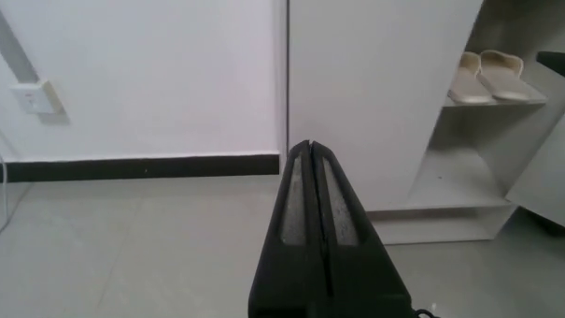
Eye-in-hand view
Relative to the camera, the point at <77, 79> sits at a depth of 30in.
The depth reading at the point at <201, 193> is 36in.
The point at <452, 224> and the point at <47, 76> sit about 44in from each other.
